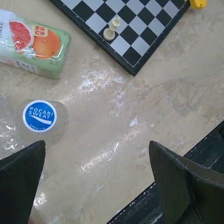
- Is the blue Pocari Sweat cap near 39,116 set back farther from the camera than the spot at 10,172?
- Yes
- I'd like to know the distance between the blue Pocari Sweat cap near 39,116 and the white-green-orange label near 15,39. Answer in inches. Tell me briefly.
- Approximately 7.7 in.
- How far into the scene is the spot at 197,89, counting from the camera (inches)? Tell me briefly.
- It's about 19.2 in away.
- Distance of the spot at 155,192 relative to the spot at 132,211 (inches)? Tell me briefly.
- Close to 2.6 in.
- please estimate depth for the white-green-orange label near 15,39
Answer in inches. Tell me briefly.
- Somewhere near 11.1 in.
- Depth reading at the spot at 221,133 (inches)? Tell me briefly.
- Approximately 19.1 in.
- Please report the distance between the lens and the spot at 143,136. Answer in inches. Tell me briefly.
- Approximately 16.6 in.
